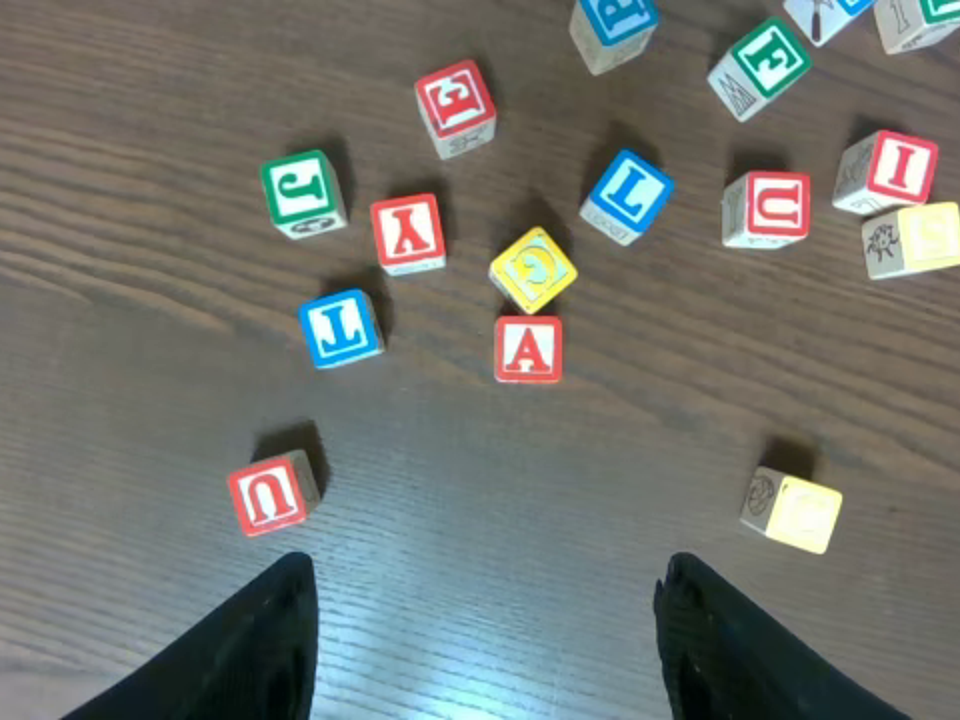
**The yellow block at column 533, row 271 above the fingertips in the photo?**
Yes

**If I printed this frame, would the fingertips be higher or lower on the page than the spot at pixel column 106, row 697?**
Higher

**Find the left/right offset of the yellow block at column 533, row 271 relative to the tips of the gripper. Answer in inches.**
Right: 0.9 inches

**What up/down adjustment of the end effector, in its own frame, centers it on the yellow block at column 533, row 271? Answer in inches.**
Down: 0.9 inches

